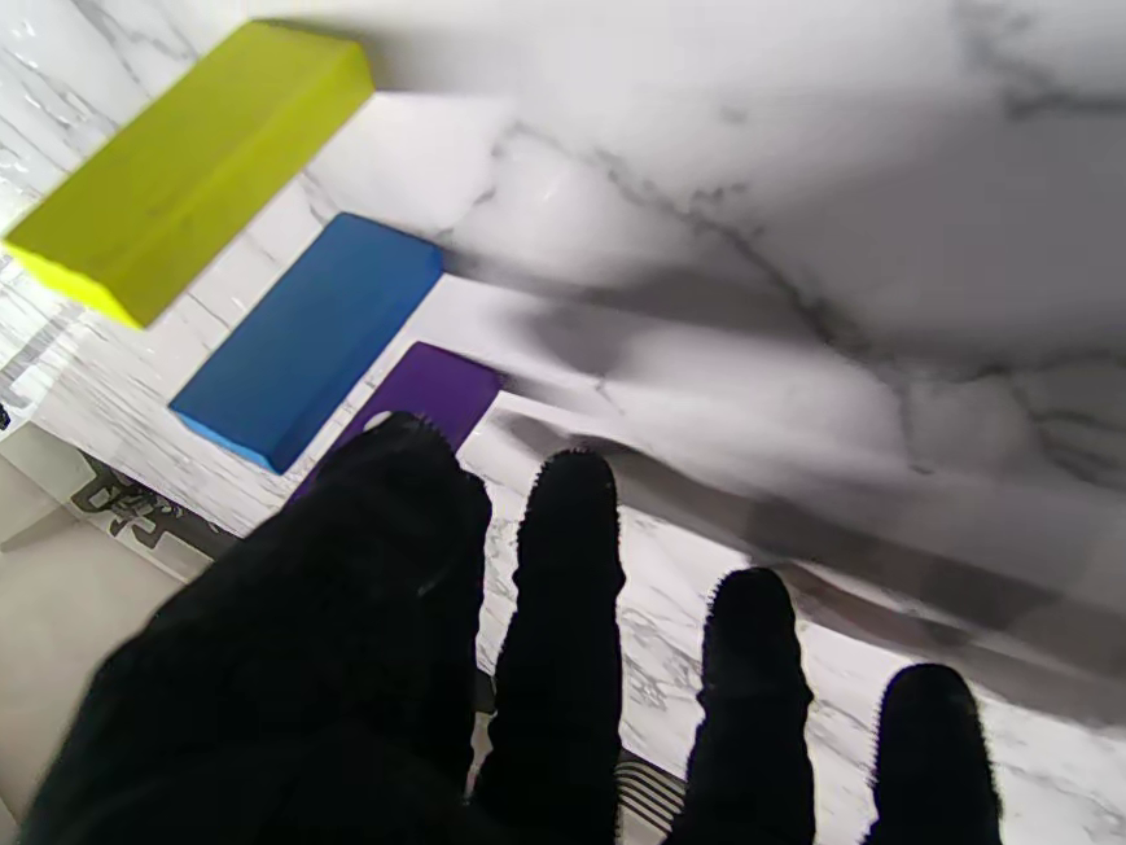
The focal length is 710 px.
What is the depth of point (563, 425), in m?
0.141
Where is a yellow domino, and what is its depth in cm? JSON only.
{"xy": [119, 237], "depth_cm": 7.8}
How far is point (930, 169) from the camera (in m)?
0.063
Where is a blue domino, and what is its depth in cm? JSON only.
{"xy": [264, 393], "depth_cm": 10.7}
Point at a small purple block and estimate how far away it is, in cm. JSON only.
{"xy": [437, 386], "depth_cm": 13.2}
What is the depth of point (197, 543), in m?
0.756
